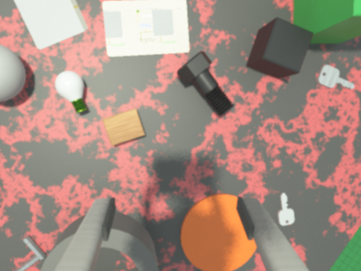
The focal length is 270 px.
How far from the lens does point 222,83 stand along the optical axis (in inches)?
12.04

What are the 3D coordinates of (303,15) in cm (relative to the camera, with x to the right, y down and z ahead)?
(12.6, -12.3, 29.7)

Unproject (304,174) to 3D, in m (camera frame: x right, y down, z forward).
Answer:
(0.145, 0.047, 0.331)

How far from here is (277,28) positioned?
0.27 metres

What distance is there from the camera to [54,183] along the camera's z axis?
279mm

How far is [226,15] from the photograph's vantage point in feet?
0.99

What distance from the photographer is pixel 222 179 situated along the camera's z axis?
312mm

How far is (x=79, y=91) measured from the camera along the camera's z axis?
0.851 ft

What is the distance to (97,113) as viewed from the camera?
28.3cm

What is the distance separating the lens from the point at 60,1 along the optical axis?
0.885ft

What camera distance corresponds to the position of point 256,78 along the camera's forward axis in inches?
12.29

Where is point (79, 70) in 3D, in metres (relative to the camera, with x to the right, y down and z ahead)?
(-0.104, -0.066, 0.277)
